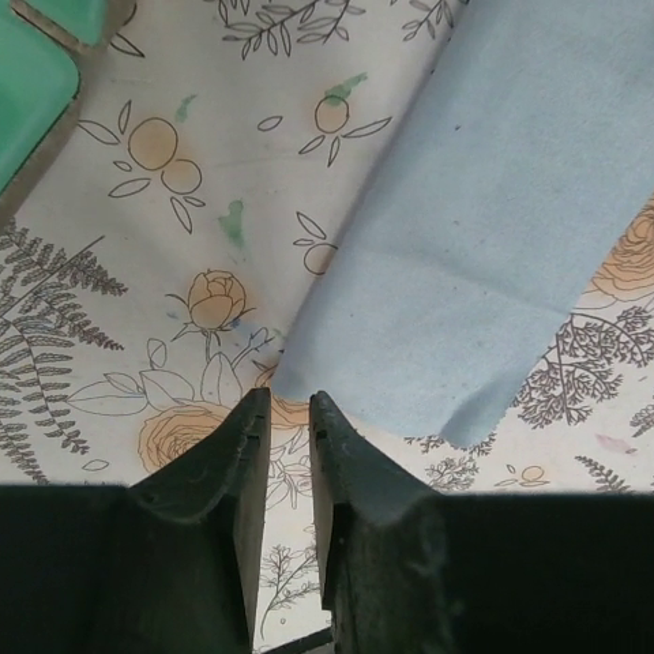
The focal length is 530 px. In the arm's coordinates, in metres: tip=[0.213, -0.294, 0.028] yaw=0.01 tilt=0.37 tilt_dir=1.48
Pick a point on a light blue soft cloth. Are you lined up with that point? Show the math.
Light blue soft cloth: at (557, 108)
Spot straight below the gripper: (286, 373)
Error right in the picture ≈ 0.065 m
Error up in the picture ≈ 0.075 m
Picture right, in the arm's axes = (cos(yaw), sin(yaw)) = (cos(0.01), sin(0.01)) = (1.000, 0.010)
Picture up, in the arm's axes = (-sin(yaw), cos(yaw)) = (-0.010, 1.000)
Move = error right × picture right + error up × picture up = 0.065 × (1.000, 0.010) + 0.075 × (-0.010, 1.000) = (0.064, 0.076) m
New position = tip + move = (0.213, -0.294) + (0.064, 0.076) = (0.277, -0.218) m
Distance to move = √(0.064² + 0.076²) = 0.099 m
Lined up (within 0.02 m)? 0.099 ≥ 0.02, so no
